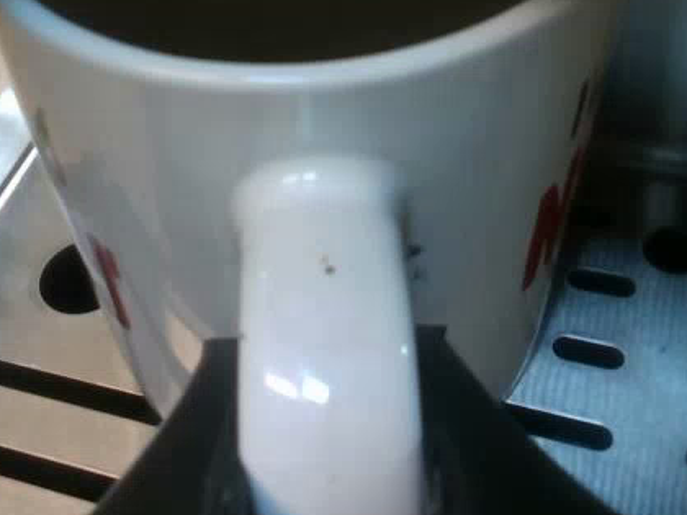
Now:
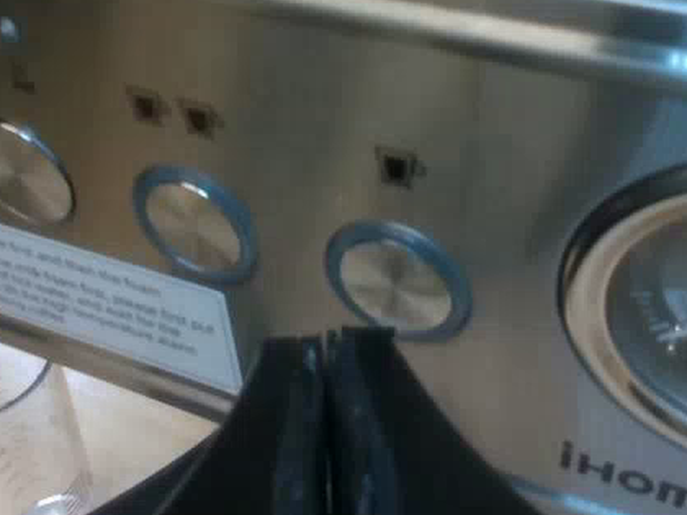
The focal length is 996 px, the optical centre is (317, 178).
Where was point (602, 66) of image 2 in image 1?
out of view
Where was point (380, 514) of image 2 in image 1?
on the gripper
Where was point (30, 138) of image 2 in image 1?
out of view
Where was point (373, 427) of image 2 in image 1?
on the gripper
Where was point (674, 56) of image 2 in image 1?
out of view
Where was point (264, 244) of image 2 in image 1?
out of view
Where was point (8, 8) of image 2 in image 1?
out of view
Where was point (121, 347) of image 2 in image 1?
out of view
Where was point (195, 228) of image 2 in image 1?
out of view
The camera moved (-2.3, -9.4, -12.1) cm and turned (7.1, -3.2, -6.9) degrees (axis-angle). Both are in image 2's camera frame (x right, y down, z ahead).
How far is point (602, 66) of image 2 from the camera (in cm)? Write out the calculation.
Same point in image 1: out of view, so can't triangulate
Depth ≈ 9.7 cm
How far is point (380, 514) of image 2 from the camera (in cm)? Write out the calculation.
Same point in image 1: it moves with the camera, so can't triangulate
Depth ≈ 7.9 cm
